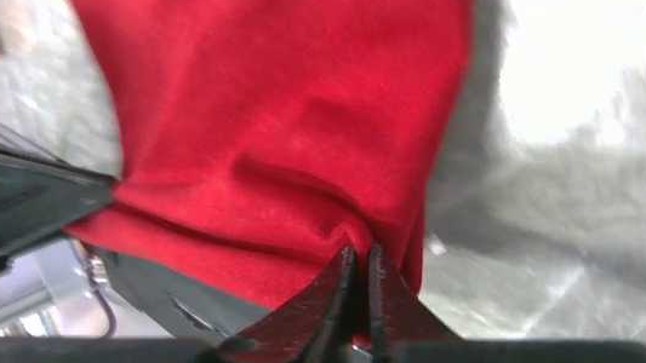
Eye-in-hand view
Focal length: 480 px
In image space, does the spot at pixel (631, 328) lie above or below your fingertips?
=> below
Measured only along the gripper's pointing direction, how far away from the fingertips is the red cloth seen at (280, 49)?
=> approx. 3.5 inches
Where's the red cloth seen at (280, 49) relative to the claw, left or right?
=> left
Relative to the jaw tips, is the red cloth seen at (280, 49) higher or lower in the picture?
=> higher
